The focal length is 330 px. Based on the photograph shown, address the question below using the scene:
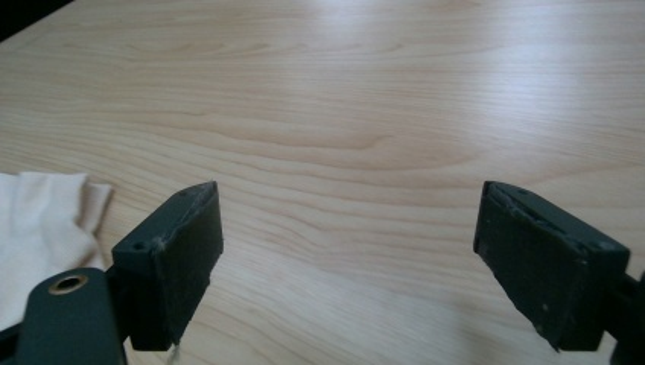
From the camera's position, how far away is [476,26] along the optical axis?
238 millimetres

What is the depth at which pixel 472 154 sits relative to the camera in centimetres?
16.4

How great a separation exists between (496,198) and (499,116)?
11.1 centimetres

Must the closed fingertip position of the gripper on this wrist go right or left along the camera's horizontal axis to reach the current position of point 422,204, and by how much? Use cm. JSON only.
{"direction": "right", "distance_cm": 3.7}

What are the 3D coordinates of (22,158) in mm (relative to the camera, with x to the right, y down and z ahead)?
(-233, -18, 255)

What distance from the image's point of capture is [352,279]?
0.136 meters

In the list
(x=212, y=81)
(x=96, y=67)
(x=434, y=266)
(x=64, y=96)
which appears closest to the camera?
(x=434, y=266)

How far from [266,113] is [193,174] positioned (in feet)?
0.206

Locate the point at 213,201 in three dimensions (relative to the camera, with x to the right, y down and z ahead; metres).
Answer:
(-0.030, 0.005, 0.091)

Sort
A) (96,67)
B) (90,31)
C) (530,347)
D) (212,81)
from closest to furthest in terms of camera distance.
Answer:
1. (530,347)
2. (212,81)
3. (96,67)
4. (90,31)

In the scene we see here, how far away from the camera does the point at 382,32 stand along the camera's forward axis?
0.856ft

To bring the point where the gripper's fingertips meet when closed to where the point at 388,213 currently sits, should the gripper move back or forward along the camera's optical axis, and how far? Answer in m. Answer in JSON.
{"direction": "forward", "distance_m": 0.039}

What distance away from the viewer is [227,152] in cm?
20.5

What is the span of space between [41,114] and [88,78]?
0.057 meters

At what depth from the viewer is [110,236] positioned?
180 mm

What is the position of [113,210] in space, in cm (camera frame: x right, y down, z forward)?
(-12.3, 1.7, 19.4)

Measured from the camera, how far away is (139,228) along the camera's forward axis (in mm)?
70

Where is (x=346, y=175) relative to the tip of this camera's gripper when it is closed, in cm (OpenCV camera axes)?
(0.4, -1.0, 6.0)

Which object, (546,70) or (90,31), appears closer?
(546,70)

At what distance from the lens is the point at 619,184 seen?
0.448ft

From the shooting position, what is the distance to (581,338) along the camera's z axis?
66mm

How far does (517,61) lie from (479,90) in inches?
1.43

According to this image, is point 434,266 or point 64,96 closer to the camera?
point 434,266

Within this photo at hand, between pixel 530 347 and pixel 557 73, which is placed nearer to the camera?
pixel 530 347

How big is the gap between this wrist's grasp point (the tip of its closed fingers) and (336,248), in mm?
41

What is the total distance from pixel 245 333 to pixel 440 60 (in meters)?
0.200

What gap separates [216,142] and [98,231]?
84 millimetres
